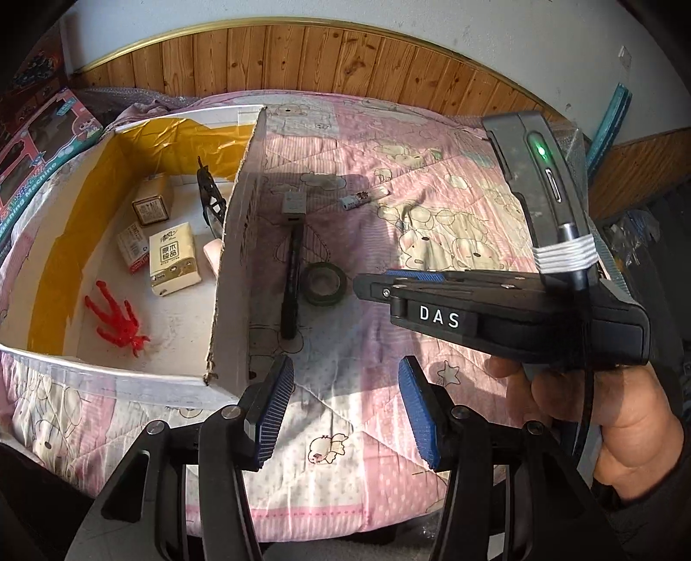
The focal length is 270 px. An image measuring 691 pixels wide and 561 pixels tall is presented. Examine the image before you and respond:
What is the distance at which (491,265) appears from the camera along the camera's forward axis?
0.34 meters

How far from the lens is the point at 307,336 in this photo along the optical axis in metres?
0.25

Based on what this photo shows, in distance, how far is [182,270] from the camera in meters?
0.23

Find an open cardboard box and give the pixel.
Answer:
[236,241]

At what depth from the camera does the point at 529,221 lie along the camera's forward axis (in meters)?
0.08

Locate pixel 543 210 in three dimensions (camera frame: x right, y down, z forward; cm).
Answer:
(7.5, -3.1, 7.6)

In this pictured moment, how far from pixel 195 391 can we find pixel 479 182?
1.897 ft

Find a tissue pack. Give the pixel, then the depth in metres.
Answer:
[173,258], 0.230 metres

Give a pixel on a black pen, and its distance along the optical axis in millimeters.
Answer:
(292,277), 264 millimeters

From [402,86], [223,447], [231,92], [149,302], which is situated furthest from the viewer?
[402,86]

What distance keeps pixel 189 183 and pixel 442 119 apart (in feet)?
2.25

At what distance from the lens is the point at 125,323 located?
19.9 centimetres

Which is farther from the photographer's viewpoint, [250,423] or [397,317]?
[397,317]

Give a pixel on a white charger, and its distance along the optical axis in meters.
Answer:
[294, 202], 0.308 meters

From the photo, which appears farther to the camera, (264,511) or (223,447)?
(264,511)

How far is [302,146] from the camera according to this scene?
1.350 feet

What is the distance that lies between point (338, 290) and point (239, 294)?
0.11 metres

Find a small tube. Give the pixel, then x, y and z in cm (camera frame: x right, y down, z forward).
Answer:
(363, 198), at (2.5, -13.0, 35.1)

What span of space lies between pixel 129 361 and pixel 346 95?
71.7cm

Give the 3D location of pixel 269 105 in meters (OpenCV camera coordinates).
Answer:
(-0.178, -0.441, 0.495)

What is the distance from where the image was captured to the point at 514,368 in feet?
0.38

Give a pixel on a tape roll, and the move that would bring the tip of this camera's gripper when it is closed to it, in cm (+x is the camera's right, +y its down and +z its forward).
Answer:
[323, 285], offset (-2.2, -4.2, 14.5)

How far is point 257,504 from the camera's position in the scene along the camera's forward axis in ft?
0.52
